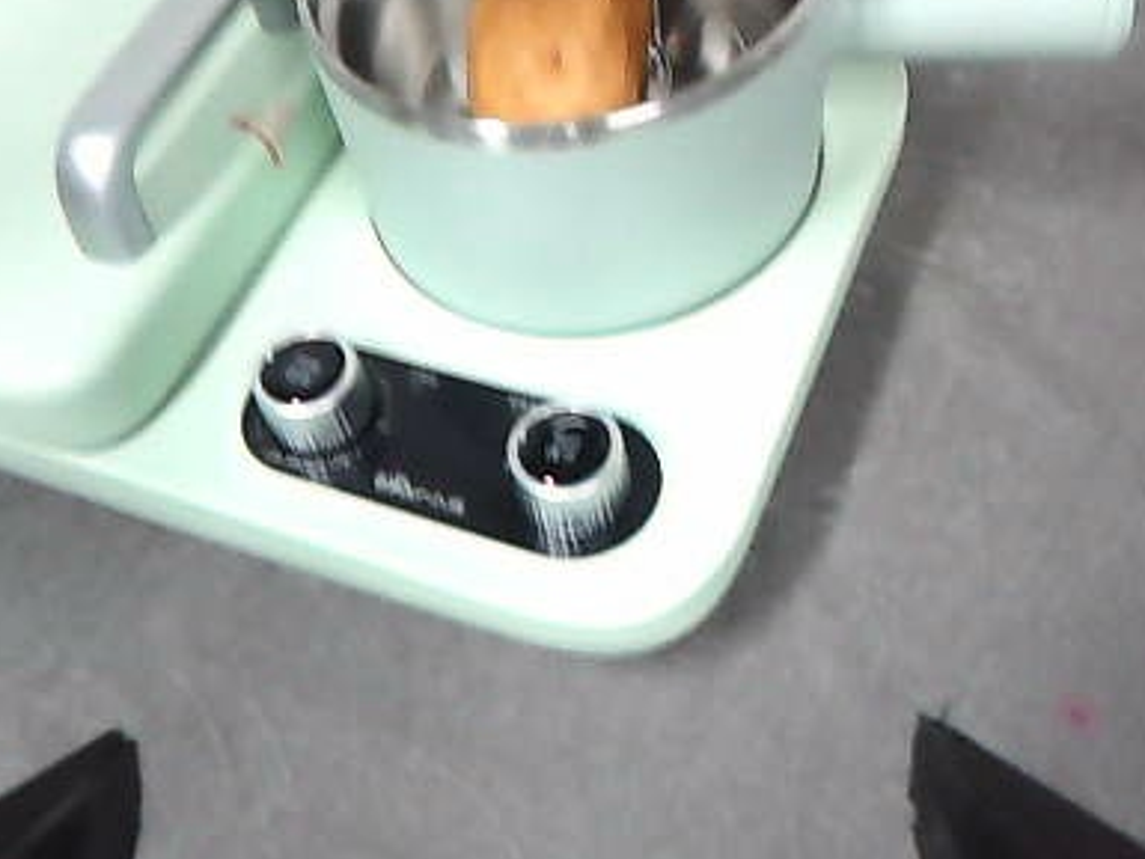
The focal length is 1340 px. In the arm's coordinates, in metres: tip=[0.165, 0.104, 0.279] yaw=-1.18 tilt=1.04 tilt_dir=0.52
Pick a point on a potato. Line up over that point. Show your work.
Potato: at (557, 22)
Going straight down, the gripper lands: below the picture
Gap right in the picture ≈ -0.017 m
Gap up in the picture ≈ 0.275 m
Picture right, in the arm's axes = (cos(yaw), sin(yaw)) = (cos(-1.18), sin(-1.18)) = (0.381, -0.925)
Picture up, in the arm's axes = (-sin(yaw), cos(yaw)) = (0.925, 0.381)
Move = gap right · picture right + gap up · picture up = -0.017 · (0.381, -0.925) + 0.275 · (0.925, 0.381) = (0.248, 0.121) m
Goal = tip + move = (0.165, 0.104) + (0.248, 0.121) = (0.413, 0.225) m
Length of the move = √(0.248² + 0.121²) = 0.276 m
Lined up before the move (within 0.02 m)? 0.276 ≥ 0.02, so no
